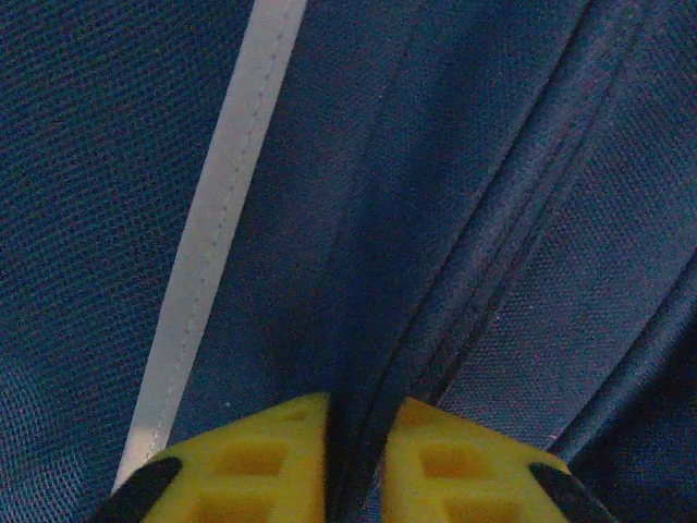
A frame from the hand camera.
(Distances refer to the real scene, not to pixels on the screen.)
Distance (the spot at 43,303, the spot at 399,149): 89mm
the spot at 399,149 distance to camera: 92mm
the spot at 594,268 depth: 103mm
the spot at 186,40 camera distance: 86mm
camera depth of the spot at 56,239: 95mm
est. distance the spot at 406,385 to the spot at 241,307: 43mm
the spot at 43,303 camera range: 98mm
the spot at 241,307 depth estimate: 101mm
